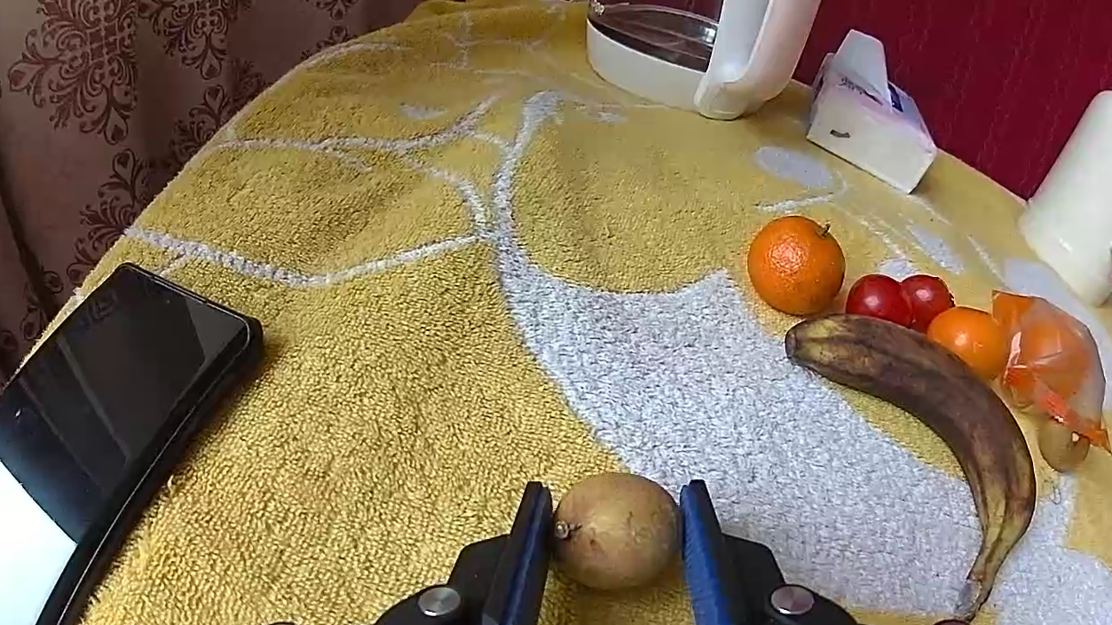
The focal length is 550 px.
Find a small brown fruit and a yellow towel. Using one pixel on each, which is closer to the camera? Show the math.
Small brown fruit: at (618, 526), depth ≈ 10.8 cm
Yellow towel: at (485, 258), depth ≈ 18.3 cm
Depths: 10.8 < 18.3
Closer: small brown fruit
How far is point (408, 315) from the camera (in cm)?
15.9
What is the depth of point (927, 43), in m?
0.683
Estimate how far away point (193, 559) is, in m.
0.088
